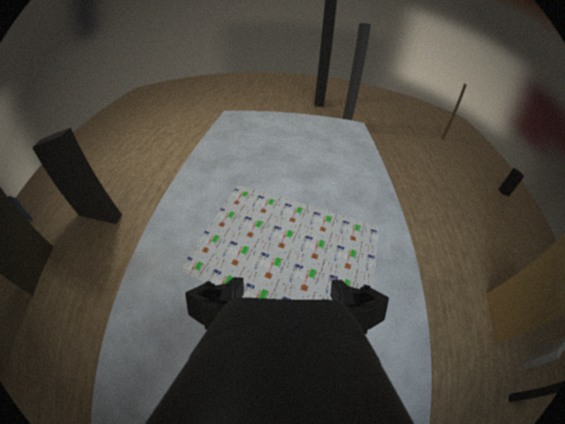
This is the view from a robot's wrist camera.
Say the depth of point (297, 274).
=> The camera is 11.8 inches from point (297, 274).
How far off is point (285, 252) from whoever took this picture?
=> 12.8 inches or so.
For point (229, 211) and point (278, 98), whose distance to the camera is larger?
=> Looks like point (278, 98).
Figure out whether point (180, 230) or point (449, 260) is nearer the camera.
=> Point (180, 230) is nearer.
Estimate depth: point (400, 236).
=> Approximately 13.8 inches.
